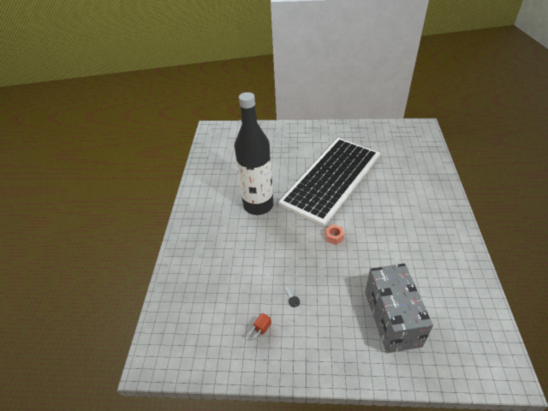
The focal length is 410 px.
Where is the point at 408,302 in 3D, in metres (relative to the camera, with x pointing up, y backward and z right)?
(-0.169, -0.707, 0.234)

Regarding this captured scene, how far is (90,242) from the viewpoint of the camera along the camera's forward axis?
6.841 ft

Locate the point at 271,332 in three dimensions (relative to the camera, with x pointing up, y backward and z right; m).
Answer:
(-0.241, -0.770, -0.004)

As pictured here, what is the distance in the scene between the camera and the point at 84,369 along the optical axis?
1629mm

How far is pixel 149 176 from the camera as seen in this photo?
2417 mm

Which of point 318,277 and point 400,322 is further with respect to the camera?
point 318,277

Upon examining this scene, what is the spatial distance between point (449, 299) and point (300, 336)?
0.30m

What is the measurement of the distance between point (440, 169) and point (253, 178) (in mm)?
508

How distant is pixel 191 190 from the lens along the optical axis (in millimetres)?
1051

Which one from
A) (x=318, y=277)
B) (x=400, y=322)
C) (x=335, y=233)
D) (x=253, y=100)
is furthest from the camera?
(x=335, y=233)

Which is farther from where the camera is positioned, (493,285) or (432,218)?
(432,218)

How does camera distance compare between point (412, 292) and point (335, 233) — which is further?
point (335, 233)

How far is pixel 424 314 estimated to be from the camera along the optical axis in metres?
0.69

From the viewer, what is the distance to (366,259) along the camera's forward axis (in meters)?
0.88

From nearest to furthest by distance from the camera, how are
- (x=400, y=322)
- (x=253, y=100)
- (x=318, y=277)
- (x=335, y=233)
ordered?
(x=400, y=322), (x=253, y=100), (x=318, y=277), (x=335, y=233)

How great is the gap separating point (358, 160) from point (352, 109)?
4.316 ft

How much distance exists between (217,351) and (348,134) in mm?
722

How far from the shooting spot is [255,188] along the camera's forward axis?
0.92 metres

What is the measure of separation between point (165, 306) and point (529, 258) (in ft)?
5.81

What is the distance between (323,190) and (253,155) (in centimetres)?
23.6

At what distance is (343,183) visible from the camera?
101.7cm

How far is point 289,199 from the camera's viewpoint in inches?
38.94

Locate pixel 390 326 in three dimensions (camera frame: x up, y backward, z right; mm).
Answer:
(-205, -689, 197)
